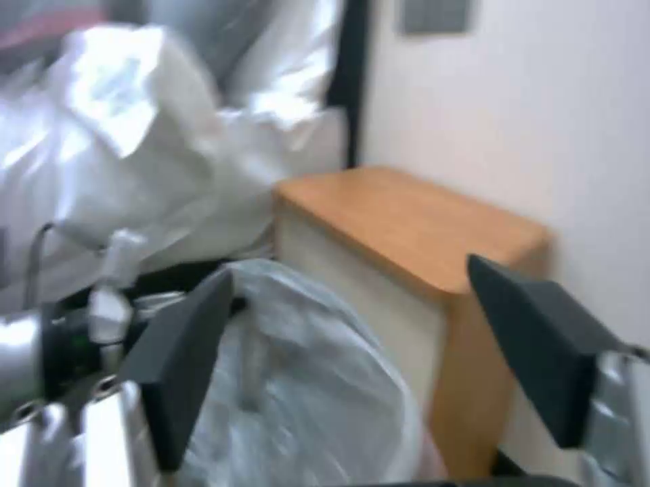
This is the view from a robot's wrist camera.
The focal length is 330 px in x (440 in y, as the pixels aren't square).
Prompt: Need to know if the spot at (x=503, y=305) is further from the camera than the spot at (x=378, y=48). Reply YES or NO.
Response: NO

Prompt: Would you say the spot at (x=517, y=306) or the spot at (x=170, y=102) is farther from the camera?
Response: the spot at (x=170, y=102)

Prompt: How far away does the spot at (x=27, y=220) sit from the point where this was shot?
Response: 16.5in

Prompt: what depth is the spot at (x=312, y=87) at
Response: 29.5in

